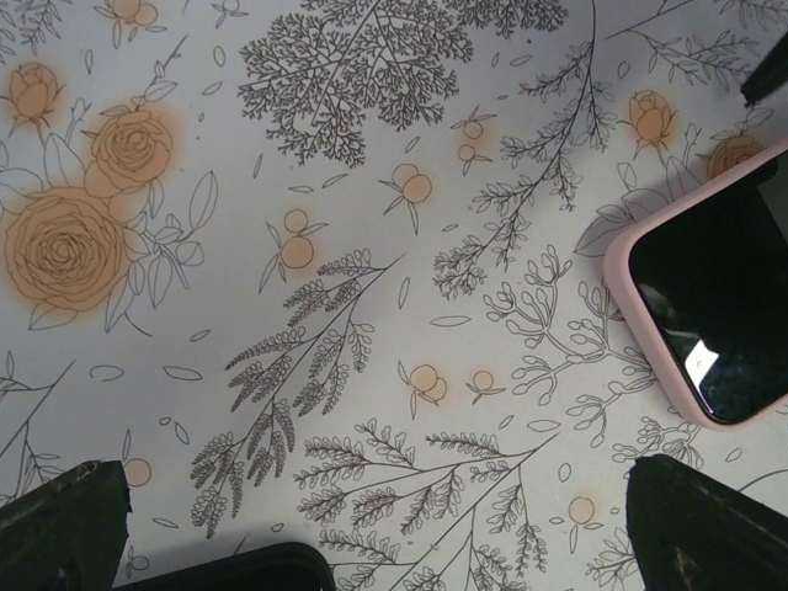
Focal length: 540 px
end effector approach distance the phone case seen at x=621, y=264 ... 0.10 metres
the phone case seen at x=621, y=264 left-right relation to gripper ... right
